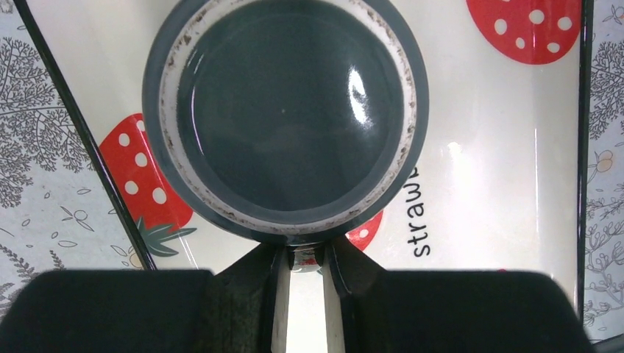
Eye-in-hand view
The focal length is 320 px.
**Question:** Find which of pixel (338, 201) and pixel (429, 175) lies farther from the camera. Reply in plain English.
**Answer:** Checking pixel (338, 201) against pixel (429, 175), the farther from the camera turns out to be pixel (429, 175).

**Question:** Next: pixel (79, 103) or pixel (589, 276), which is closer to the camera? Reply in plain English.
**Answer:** For pixel (79, 103) versus pixel (589, 276), closer to the camera is pixel (79, 103).

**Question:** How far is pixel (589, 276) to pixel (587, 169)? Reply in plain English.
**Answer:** The straight-line distance between pixel (589, 276) and pixel (587, 169) is 8.9 cm.

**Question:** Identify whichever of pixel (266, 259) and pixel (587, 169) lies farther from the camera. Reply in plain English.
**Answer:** Given pixel (266, 259) and pixel (587, 169), the farther one from the lens is pixel (587, 169).

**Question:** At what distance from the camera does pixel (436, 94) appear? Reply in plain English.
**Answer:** Pixel (436, 94) has a depth from the camera of 17.9 cm.

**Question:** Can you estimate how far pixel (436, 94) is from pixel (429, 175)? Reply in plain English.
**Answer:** The Euclidean distance from pixel (429, 175) to pixel (436, 94) measures 4.8 cm.

